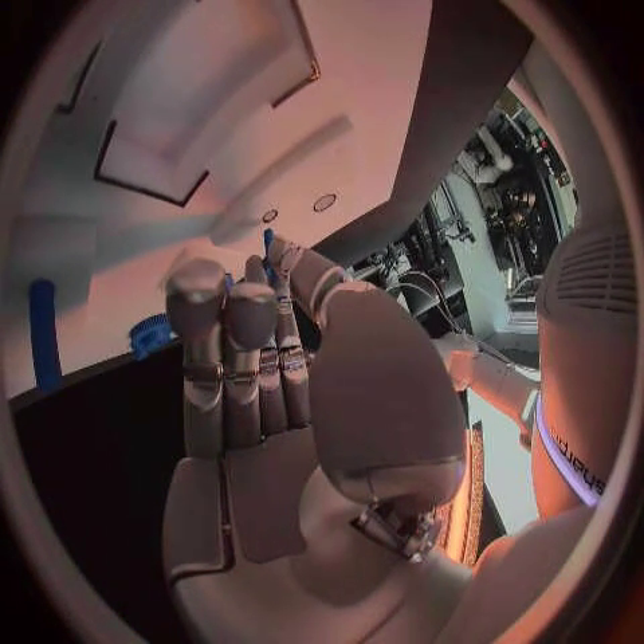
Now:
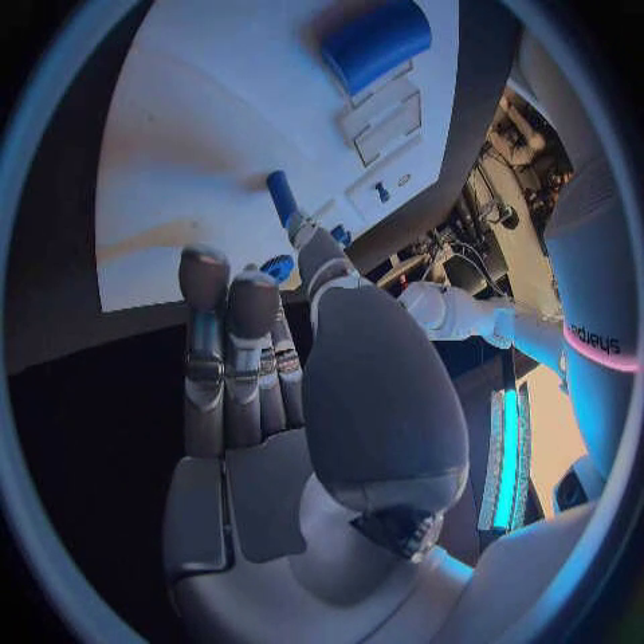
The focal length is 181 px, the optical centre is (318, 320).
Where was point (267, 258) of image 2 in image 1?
[133, 325]
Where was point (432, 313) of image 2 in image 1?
hidden
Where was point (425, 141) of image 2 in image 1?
[364, 134]
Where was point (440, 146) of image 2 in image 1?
[395, 148]
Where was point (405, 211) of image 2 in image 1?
[344, 235]
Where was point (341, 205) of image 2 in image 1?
[213, 252]
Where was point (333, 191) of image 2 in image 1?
[178, 241]
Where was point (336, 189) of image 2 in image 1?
[182, 238]
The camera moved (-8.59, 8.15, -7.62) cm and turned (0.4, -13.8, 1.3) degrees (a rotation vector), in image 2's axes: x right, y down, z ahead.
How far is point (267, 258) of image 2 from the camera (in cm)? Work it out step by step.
Match in image 1: (133, 325)
Lens distortion: too large to triangulate
Depth ≈ 25.0 cm
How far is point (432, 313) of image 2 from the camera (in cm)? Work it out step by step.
Match in image 1: hidden, so can't triangulate
Depth ≈ 34.6 cm
